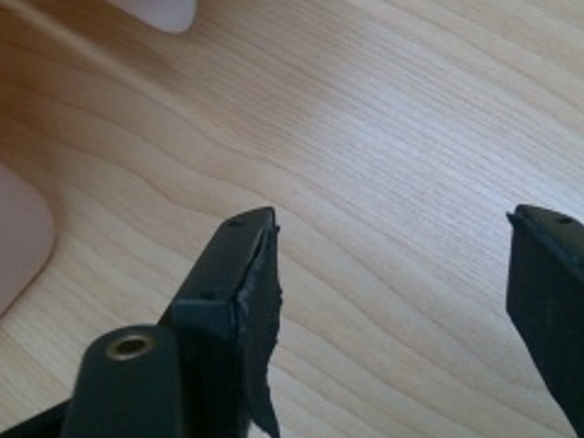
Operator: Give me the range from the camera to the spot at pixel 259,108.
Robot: The spot at pixel 259,108 sits about 20.8 centimeters away.
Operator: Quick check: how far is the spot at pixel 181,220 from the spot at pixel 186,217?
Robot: Just about 0.2 centimeters.
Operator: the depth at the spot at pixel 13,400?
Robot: Looks like 18.5 centimeters.
